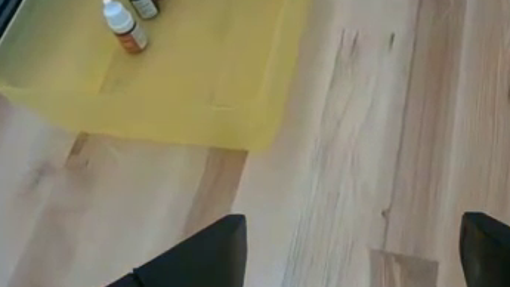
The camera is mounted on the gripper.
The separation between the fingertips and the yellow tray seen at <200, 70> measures 281 mm.
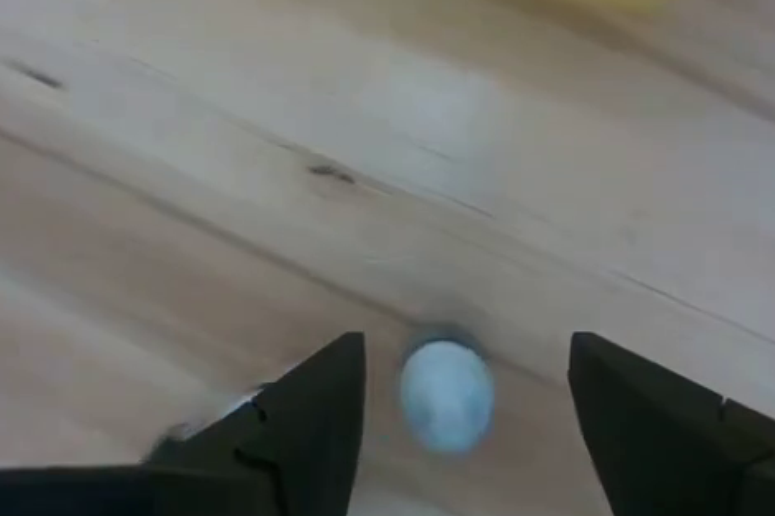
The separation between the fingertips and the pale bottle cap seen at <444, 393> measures 10 mm.
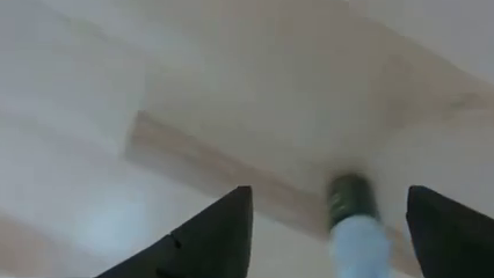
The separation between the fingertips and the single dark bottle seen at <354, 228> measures 16 mm.
